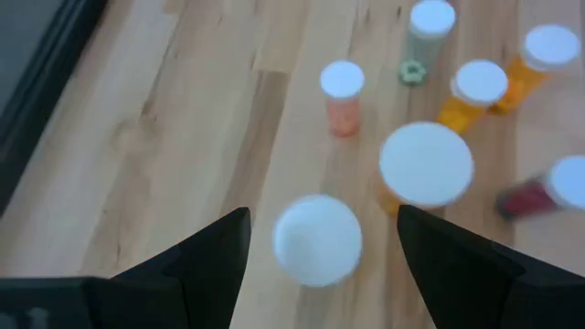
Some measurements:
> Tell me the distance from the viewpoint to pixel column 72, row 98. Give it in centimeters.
28.9 cm
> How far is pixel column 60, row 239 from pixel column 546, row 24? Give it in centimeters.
43.3 cm
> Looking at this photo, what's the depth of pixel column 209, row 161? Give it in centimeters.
24.4 cm
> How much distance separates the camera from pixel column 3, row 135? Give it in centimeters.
26.7 cm
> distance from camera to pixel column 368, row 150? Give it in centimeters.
22.6 cm
